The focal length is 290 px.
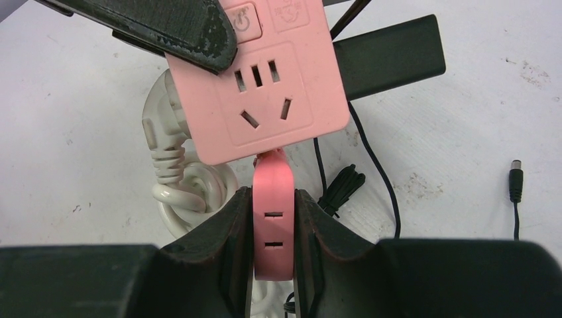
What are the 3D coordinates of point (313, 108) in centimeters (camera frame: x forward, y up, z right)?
(10.7, 1.8, 1.3)

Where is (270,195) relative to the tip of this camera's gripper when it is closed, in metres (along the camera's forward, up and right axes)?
(-0.036, 0.004, 0.000)

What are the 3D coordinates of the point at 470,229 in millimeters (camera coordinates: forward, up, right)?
(214, -53, 144)

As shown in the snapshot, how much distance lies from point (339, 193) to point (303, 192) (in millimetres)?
111

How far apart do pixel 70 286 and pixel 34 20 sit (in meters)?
0.554

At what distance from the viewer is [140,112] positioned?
317mm

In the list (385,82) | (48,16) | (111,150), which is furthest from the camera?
(48,16)

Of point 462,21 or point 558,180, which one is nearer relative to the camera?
point 558,180

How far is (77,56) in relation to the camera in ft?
1.215

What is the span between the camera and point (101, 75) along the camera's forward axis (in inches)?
13.77

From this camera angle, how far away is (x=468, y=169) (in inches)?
9.00

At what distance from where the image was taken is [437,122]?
0.808ft

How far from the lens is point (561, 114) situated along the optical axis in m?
0.228

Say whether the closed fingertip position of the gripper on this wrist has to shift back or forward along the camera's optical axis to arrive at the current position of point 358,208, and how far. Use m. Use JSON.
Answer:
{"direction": "forward", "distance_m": 0.087}

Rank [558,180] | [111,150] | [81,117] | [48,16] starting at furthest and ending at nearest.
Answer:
[48,16] → [81,117] → [111,150] → [558,180]

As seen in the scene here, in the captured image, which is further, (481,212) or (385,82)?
(481,212)

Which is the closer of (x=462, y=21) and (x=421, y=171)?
(x=421, y=171)

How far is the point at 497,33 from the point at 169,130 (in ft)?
0.990

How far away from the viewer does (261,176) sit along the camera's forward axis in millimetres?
114

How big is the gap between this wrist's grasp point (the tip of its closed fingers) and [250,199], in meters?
0.024

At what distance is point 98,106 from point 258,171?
1.000ft

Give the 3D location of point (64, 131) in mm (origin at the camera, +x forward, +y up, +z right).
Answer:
(331, 32, -250)

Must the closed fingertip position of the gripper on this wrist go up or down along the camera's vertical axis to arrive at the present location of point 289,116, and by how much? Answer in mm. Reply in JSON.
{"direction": "up", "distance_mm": 34}

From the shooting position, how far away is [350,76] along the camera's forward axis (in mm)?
124

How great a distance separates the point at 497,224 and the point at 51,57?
0.531 meters

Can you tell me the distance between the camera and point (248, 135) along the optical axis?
108mm

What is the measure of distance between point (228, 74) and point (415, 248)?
88mm
